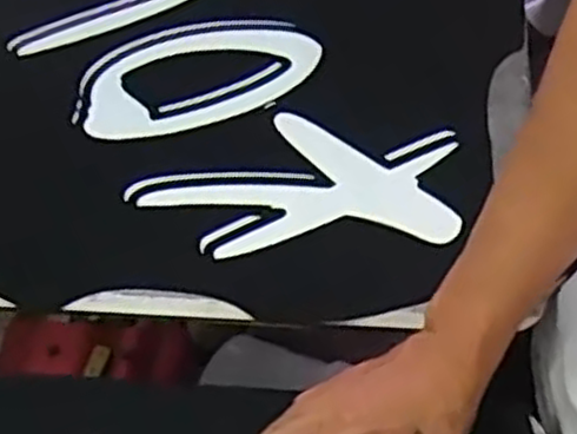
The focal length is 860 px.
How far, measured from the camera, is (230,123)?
0.712 m

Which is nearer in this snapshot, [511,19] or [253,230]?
[253,230]

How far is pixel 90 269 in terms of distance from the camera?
0.646m

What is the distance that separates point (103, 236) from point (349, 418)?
0.848 feet

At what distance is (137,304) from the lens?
2.060 ft

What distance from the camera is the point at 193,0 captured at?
79.9cm

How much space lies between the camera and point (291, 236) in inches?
25.21

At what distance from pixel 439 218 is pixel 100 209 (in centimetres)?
25.8

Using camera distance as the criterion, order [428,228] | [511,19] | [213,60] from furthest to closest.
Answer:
[511,19], [213,60], [428,228]

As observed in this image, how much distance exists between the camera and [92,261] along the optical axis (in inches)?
25.62

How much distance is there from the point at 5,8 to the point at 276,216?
37.1 centimetres

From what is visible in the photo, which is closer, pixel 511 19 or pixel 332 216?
pixel 332 216

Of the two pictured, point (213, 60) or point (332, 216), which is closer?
point (332, 216)

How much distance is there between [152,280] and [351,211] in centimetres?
15.4

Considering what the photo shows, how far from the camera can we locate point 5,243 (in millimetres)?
660

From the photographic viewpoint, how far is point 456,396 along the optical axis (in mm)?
497

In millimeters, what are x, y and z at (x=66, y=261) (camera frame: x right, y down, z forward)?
(-164, 32, 651)

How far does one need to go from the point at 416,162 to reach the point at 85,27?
335 mm

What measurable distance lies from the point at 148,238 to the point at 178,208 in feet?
0.106

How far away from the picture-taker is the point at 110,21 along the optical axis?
780 millimetres

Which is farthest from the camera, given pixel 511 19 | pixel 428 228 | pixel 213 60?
pixel 511 19

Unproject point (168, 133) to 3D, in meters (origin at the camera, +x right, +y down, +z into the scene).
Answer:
(-0.098, -0.069, 0.711)

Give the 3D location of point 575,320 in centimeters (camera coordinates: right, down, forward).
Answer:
(18.4, 6.6, 55.1)
